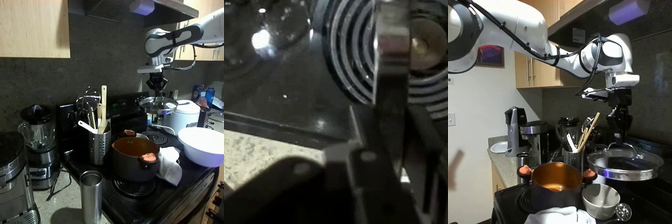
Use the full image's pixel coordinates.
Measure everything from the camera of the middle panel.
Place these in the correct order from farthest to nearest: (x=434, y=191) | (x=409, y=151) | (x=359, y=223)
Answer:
(x=409, y=151) > (x=434, y=191) > (x=359, y=223)

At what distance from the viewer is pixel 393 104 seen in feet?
0.53

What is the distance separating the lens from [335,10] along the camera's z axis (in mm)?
497

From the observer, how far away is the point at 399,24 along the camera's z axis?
0.15 meters

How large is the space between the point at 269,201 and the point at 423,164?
0.181ft

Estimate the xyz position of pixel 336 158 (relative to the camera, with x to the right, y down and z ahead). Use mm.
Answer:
(0, 13, 139)

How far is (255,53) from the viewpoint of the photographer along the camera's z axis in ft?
1.73

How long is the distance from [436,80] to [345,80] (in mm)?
101

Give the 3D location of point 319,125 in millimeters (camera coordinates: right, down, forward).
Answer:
(-21, 16, 576)

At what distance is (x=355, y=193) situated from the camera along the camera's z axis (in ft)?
0.35

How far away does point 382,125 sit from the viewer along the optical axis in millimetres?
164

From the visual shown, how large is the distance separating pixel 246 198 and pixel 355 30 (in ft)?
1.35

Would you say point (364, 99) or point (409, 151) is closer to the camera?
point (409, 151)

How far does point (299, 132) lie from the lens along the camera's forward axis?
0.58 metres

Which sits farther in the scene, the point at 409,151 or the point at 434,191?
the point at 409,151

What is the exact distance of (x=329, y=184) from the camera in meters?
0.13

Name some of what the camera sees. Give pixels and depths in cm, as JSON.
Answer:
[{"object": "handle", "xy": [393, 6], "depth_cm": 15.5}]

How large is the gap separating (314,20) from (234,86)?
0.13 meters
